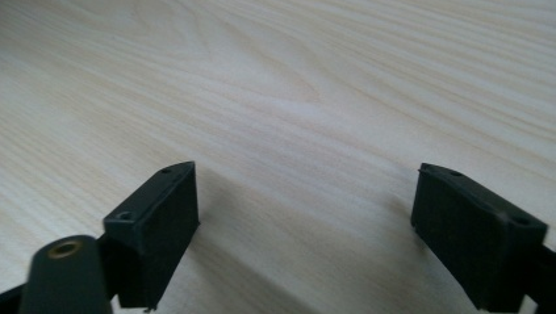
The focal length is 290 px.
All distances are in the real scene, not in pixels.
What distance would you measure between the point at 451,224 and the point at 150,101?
0.122 metres

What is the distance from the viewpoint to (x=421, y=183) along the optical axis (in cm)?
8.5

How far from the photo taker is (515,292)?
0.205 ft

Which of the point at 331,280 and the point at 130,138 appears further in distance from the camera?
the point at 130,138

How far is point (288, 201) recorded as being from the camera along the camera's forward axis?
10.6 centimetres

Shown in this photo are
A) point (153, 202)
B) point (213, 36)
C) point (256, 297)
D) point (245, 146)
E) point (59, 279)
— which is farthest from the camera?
point (213, 36)

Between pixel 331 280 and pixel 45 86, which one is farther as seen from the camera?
pixel 45 86

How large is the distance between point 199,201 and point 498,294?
0.091 m

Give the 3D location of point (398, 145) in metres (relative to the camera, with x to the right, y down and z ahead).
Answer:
(0.049, -0.005, 0.116)

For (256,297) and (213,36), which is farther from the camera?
(213,36)

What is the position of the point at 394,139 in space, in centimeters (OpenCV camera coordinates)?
(4.8, -0.7, 11.7)

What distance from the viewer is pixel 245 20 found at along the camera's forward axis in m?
0.149

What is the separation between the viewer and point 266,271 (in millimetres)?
95

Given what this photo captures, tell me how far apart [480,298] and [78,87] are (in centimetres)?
16.7

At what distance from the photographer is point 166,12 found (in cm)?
15.2

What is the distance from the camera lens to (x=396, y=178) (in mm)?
110

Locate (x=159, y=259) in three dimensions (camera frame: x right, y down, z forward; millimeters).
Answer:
(-26, 23, 63)

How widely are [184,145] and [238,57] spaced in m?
0.052

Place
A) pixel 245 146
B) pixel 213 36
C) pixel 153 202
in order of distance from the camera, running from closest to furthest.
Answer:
pixel 153 202
pixel 245 146
pixel 213 36

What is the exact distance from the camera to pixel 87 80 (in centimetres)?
13.2

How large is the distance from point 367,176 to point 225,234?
0.188 ft

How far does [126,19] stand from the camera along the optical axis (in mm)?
151

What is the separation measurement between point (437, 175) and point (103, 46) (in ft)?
0.519
